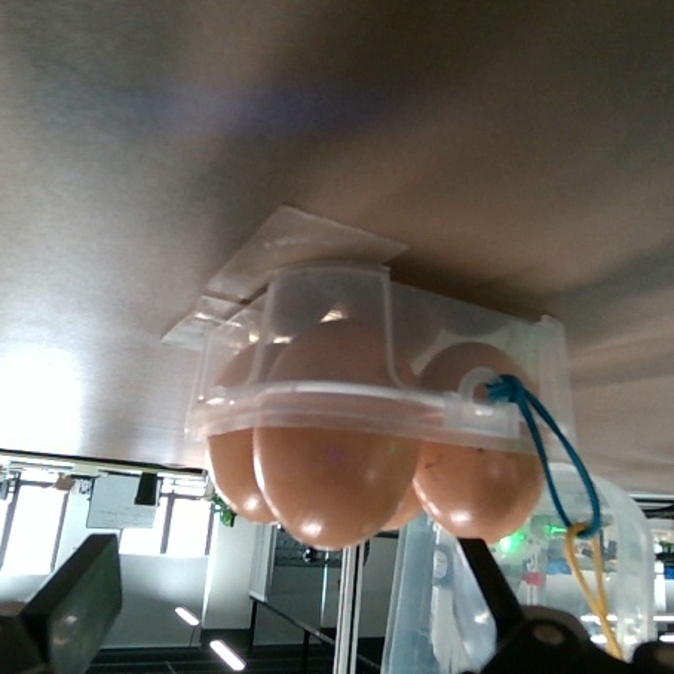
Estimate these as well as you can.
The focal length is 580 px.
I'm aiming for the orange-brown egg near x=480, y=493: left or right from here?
right

